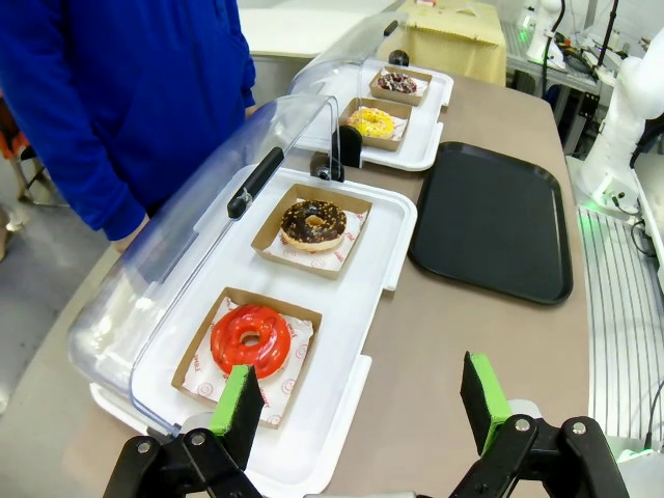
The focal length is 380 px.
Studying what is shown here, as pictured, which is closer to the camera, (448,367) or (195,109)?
(448,367)

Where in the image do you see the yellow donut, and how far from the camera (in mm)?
(374,121), 709 mm

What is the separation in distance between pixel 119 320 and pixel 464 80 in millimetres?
1013

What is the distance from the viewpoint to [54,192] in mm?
1894

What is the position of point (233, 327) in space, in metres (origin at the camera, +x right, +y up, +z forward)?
(-0.110, -0.082, 0.409)

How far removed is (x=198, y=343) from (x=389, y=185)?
40.2 cm

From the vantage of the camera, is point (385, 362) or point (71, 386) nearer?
point (385, 362)

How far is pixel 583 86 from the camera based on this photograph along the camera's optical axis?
110.8 centimetres

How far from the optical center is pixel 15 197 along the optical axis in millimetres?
1868

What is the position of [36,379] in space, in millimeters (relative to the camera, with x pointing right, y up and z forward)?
(-1242, -525, 1171)

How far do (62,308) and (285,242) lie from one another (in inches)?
58.13

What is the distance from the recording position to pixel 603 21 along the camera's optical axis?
1.363 metres

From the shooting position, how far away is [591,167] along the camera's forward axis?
820mm

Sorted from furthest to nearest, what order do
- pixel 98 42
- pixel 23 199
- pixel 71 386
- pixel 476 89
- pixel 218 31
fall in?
pixel 23 199 → pixel 71 386 → pixel 476 89 → pixel 218 31 → pixel 98 42

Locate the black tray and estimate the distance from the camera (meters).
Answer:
(496, 218), 0.587 meters

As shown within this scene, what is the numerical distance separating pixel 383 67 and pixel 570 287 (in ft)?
2.360

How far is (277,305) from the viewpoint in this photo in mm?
445

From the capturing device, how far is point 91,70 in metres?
0.426

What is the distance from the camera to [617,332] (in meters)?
0.574
